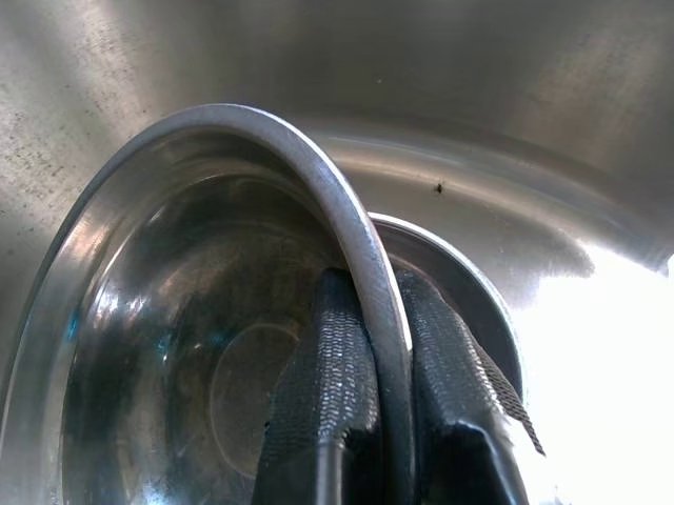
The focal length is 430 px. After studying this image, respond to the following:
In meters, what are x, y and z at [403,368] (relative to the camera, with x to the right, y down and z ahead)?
(0.010, 0.019, 0.064)

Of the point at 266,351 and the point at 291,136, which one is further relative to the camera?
the point at 266,351

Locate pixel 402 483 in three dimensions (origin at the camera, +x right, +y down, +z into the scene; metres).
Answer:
(0.009, 0.035, 0.061)

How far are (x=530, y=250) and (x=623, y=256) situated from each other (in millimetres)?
55

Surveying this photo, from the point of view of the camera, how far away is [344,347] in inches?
2.52

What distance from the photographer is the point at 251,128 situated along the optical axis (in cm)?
9.1

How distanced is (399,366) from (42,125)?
256 mm

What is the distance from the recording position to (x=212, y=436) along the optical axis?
0.468ft

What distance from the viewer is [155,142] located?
4.50 inches

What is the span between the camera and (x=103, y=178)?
0.130 meters

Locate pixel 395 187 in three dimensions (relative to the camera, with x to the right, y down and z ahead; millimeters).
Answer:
(41, -42, 315)

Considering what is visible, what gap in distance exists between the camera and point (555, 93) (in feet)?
0.828

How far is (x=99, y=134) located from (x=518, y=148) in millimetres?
271

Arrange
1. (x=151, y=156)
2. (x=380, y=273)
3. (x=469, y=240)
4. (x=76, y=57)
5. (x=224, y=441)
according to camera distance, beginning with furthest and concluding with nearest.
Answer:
(x=469, y=240) → (x=76, y=57) → (x=224, y=441) → (x=151, y=156) → (x=380, y=273)

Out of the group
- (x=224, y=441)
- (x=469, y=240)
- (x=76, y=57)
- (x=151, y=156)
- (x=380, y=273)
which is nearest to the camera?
(x=380, y=273)

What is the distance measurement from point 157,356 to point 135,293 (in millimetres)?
23

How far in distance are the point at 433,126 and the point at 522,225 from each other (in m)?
0.093

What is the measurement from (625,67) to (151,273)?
0.823ft

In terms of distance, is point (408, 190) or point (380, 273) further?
point (408, 190)

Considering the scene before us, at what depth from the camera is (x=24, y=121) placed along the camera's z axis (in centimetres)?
22.7

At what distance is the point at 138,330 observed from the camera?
14.9cm

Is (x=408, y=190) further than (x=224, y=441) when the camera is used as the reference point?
Yes

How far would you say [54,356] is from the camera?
0.470 feet
